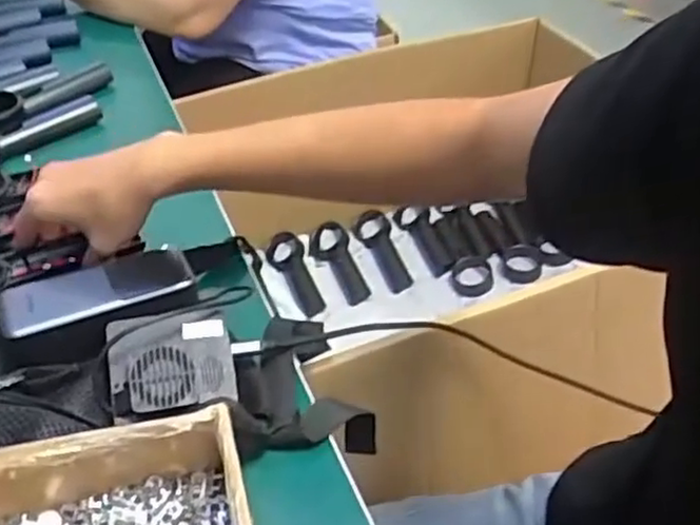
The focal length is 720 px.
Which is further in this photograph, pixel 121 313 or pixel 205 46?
pixel 205 46

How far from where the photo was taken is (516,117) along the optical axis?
44.6 cm

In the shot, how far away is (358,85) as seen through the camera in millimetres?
1042

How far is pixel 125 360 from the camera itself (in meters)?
0.450

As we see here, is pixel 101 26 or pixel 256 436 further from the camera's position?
pixel 101 26

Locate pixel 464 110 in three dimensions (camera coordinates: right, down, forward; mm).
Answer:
(73, -97, 461)

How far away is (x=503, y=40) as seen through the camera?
43.19 inches

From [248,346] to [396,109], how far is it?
0.627ft

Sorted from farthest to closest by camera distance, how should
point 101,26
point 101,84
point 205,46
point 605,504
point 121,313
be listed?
point 205,46 → point 101,26 → point 101,84 → point 605,504 → point 121,313

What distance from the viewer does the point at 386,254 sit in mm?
1118

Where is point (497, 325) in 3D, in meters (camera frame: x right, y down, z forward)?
(0.131, 0.056, 0.646)

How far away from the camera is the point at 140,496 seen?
42.5cm

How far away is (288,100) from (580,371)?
56.4 cm

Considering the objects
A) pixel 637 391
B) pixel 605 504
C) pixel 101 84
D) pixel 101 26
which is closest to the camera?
pixel 605 504

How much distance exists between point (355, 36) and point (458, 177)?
0.754 meters

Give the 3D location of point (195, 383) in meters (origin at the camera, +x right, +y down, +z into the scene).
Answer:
(-0.096, 0.075, 0.446)

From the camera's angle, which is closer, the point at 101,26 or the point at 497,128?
the point at 497,128

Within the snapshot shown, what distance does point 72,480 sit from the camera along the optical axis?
1.386 feet

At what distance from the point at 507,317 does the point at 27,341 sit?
396 mm

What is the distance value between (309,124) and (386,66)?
1.952ft

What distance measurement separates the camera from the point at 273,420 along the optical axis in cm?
46.7

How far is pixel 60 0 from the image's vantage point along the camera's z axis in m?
0.985

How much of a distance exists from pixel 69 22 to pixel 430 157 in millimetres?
652
